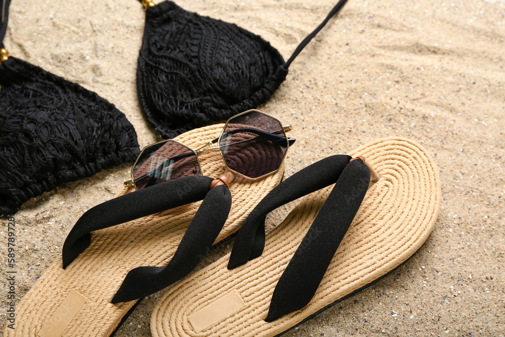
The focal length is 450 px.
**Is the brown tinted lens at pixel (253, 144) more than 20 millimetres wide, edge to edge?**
Yes.

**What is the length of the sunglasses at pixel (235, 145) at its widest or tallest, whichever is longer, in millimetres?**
My estimate is 138 millimetres.

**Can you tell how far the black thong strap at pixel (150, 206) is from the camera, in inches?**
The black thong strap at pixel (150, 206) sits about 13.4 inches away.

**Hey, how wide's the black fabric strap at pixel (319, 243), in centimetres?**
roughly 2.4 centimetres

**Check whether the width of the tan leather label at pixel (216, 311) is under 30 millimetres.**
Yes.

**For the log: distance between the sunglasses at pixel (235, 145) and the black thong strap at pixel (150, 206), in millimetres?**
That's roughly 86 millimetres.

